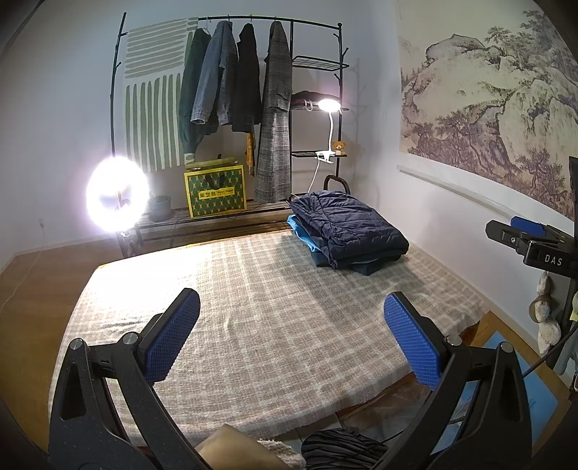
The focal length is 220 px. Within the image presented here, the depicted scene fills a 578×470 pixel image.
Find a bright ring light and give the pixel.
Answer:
(117, 195)

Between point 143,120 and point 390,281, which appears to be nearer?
point 390,281

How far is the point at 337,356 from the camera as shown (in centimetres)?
38.3

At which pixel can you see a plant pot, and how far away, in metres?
[159,206], 1.175 metres

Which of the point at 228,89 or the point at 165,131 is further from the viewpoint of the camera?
the point at 165,131

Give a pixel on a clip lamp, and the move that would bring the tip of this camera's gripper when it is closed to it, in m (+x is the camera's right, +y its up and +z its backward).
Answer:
(328, 106), offset (0.200, 0.675, -0.899)

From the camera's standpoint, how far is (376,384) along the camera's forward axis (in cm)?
32.1

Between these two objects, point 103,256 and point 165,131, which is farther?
point 103,256

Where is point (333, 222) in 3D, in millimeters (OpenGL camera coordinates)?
(134, 22, -689)

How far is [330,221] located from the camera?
69.6cm

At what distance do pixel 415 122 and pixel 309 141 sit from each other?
0.771 m

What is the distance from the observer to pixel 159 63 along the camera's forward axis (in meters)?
0.826

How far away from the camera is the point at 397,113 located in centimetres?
126.5

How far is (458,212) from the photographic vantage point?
38.85 inches

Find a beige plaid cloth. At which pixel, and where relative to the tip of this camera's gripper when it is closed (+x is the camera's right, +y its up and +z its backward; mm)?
(260,307), offset (-70, -150, -379)

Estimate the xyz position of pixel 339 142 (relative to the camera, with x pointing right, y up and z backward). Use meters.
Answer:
(0.327, 0.580, -1.396)

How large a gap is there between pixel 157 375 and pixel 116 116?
144.8 centimetres

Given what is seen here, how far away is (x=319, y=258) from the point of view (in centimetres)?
65.6

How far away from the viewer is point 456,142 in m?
0.894

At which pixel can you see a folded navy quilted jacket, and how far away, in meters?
(348,225), 0.670 meters

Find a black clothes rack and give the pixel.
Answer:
(241, 17)

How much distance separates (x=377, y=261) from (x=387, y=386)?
39.2 centimetres

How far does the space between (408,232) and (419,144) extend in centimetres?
60.6
